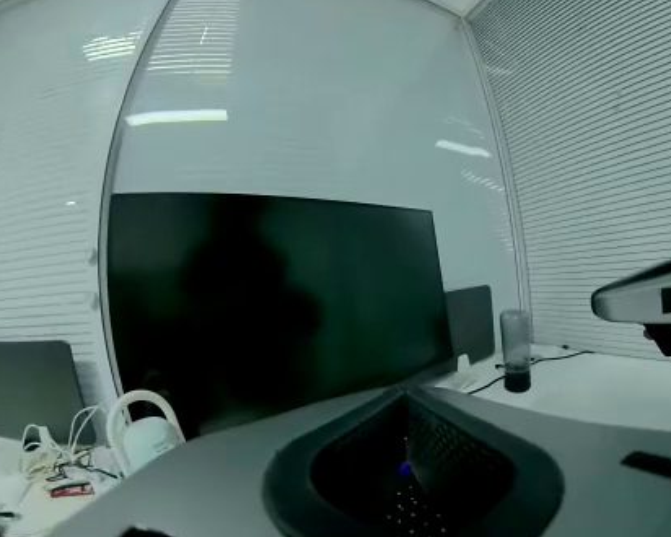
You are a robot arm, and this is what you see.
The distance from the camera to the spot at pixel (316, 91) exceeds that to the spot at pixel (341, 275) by 195 mm.
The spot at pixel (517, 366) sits 441 mm from the camera.
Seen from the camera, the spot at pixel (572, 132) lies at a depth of 501 mm.
